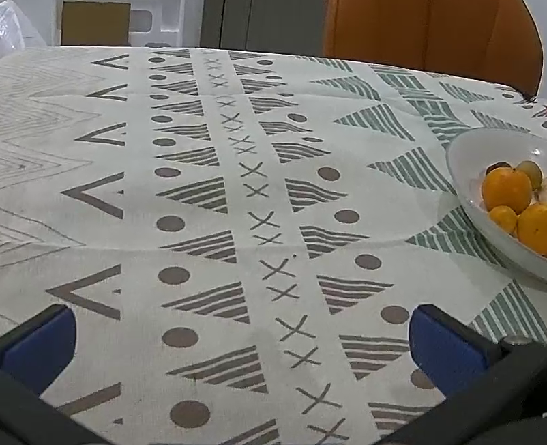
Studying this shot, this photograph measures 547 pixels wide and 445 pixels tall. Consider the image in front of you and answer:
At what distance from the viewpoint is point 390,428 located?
0.24m

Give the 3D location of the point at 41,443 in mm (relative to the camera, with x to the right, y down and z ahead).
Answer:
(-32, 32, 61)

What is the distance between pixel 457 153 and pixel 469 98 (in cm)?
24.2

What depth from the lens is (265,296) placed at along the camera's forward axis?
30.0 centimetres

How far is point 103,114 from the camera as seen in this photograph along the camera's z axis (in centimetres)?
43.6

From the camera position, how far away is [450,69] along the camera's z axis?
931 millimetres

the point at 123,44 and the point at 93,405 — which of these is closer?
the point at 93,405

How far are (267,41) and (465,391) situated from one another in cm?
186.9

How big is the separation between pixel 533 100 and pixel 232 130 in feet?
1.45

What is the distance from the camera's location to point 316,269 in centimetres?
32.6

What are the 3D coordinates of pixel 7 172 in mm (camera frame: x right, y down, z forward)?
(-201, -36, 345)

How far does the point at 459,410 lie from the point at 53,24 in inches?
73.86

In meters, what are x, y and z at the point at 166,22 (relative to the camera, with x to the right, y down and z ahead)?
(-0.380, -0.710, 1.685)

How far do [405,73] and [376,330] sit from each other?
44.8 centimetres

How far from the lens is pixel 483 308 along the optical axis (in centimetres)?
31.3

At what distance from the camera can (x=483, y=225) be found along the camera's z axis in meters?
0.34

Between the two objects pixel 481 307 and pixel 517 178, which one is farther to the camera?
pixel 517 178

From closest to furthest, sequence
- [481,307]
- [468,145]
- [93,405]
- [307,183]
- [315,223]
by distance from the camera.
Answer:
[93,405]
[481,307]
[315,223]
[307,183]
[468,145]

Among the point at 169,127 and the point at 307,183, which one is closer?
the point at 307,183

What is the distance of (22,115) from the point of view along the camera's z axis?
41.9cm

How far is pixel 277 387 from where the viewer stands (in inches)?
9.83

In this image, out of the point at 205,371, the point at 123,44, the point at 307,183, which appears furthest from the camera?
the point at 123,44

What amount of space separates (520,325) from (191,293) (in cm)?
21.3
